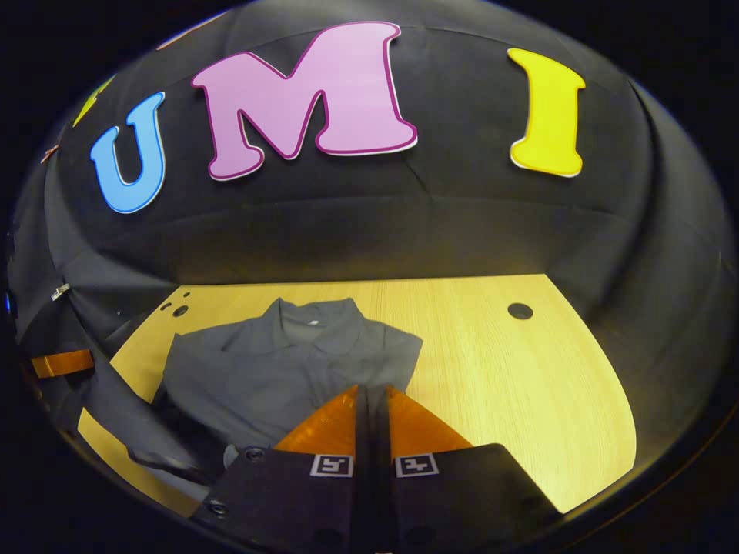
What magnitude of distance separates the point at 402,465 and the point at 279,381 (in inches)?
12.76

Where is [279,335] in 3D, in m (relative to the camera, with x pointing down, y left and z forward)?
(0.124, 0.169, 0.432)

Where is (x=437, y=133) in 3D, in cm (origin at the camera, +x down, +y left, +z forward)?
(-25.2, -10.6, 31.2)

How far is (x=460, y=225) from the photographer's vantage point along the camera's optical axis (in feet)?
1.449

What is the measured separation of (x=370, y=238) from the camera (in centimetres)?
47.4

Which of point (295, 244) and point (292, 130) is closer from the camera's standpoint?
point (292, 130)

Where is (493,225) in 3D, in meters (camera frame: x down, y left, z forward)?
(-0.116, -0.246, 0.437)

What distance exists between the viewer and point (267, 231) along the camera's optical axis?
46.0 cm

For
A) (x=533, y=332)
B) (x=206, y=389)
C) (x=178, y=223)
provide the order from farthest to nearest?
(x=178, y=223) > (x=533, y=332) > (x=206, y=389)

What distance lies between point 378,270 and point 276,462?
499 mm

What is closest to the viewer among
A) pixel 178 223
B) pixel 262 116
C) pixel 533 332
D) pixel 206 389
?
pixel 262 116

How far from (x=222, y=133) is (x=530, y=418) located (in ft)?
2.203

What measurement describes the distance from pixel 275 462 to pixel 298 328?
40.4 cm

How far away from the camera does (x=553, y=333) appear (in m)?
0.360

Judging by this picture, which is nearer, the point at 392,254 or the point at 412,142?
the point at 412,142

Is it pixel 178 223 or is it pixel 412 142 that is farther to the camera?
pixel 178 223

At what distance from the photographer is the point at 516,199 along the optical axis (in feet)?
1.271

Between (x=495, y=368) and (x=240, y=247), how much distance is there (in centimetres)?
56.6

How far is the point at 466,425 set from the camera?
24.7 cm

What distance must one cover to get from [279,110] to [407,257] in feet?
1.320

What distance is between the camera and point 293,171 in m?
0.359

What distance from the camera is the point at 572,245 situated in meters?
0.453

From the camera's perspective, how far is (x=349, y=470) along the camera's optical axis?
6.0cm
